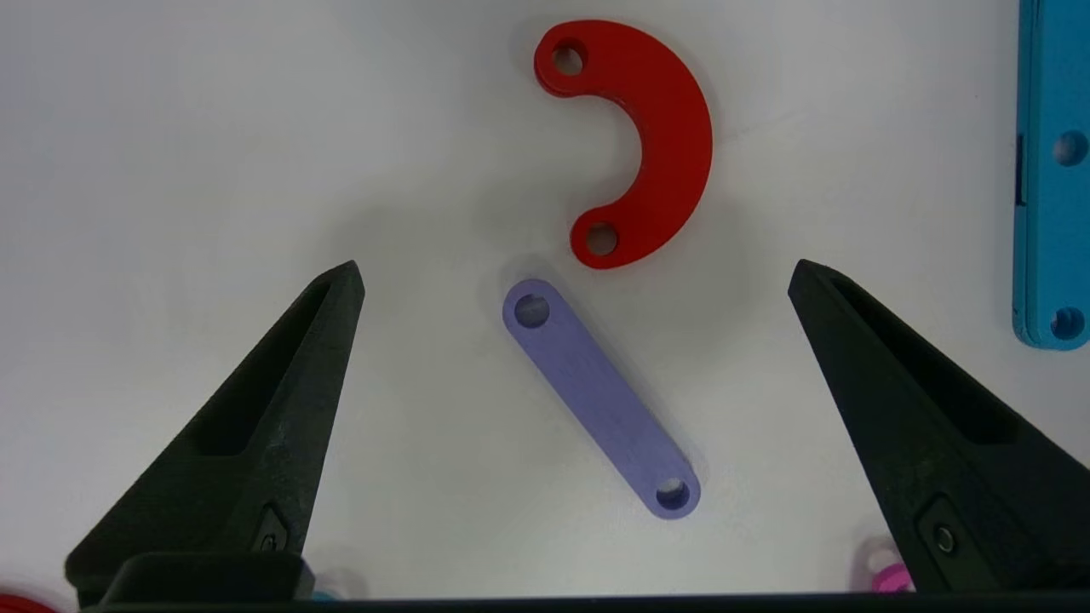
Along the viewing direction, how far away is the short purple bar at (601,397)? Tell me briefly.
The short purple bar at (601,397) is at a depth of 0.163 m.
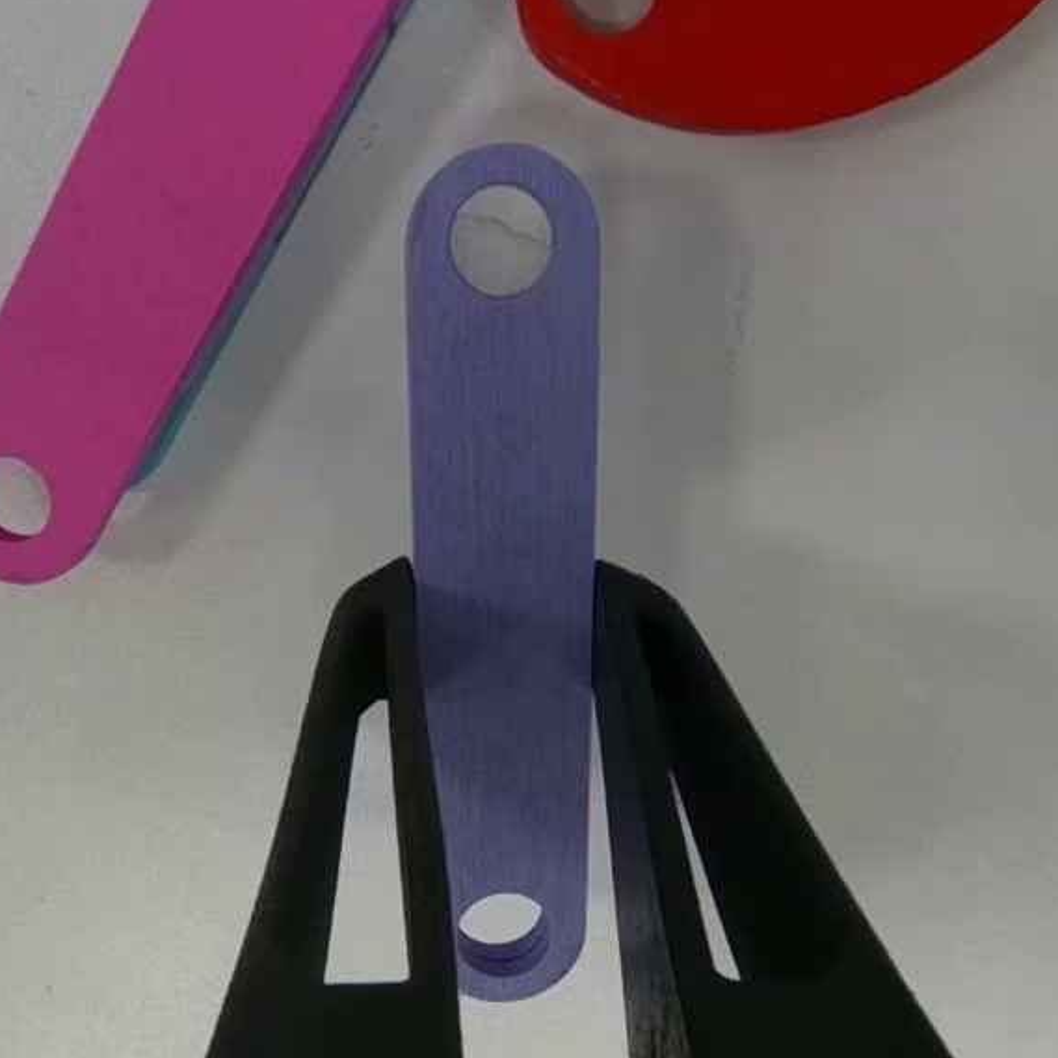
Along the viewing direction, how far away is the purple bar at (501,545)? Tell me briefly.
The purple bar at (501,545) is at a depth of 0.119 m.
